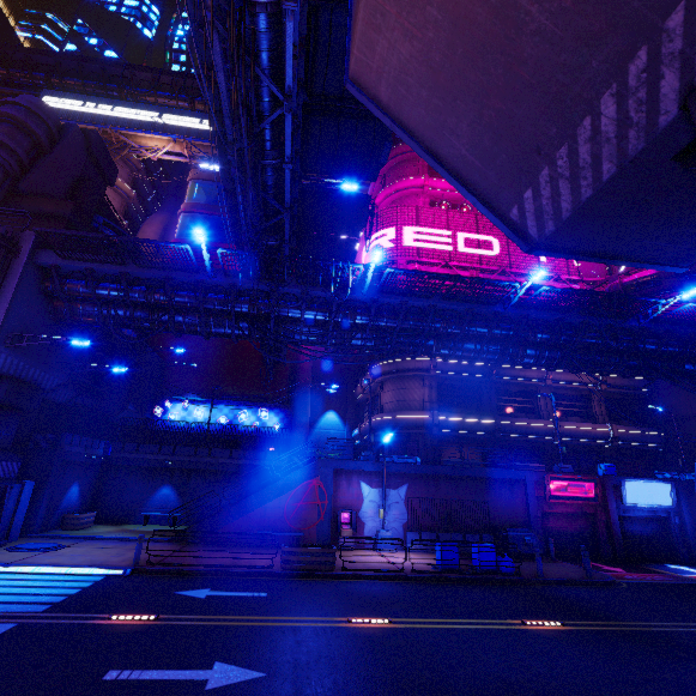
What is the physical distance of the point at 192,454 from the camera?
1085 inches

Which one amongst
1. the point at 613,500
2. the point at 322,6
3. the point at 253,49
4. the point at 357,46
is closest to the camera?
the point at 357,46

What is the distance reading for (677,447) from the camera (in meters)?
31.7

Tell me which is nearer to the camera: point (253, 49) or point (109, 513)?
point (253, 49)

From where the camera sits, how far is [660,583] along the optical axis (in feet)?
58.8

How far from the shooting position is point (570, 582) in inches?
654

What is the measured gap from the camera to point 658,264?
7134mm

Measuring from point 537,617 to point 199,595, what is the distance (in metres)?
10.5

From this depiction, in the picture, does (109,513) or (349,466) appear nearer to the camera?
(349,466)

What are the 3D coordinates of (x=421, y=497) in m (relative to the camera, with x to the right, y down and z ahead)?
(4.22, 8.70, 22.63)

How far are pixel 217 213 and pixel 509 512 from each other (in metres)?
39.7

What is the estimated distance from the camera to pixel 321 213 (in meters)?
23.7

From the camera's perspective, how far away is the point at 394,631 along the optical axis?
10109 mm

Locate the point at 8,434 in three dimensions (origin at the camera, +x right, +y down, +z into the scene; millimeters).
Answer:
(-16381, 4149, 18128)

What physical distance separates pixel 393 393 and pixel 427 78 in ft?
90.8

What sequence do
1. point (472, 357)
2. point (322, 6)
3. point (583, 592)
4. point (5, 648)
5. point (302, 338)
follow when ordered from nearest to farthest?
point (5, 648)
point (322, 6)
point (583, 592)
point (302, 338)
point (472, 357)

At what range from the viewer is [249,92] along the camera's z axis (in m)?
11.2

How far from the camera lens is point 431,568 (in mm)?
17337

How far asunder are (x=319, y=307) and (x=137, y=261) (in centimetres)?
888

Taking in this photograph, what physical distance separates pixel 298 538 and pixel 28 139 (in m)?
28.4

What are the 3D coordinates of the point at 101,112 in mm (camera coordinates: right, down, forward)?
(-28045, -26808, 42255)

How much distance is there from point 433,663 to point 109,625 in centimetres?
770

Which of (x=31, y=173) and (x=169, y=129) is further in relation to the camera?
(x=169, y=129)
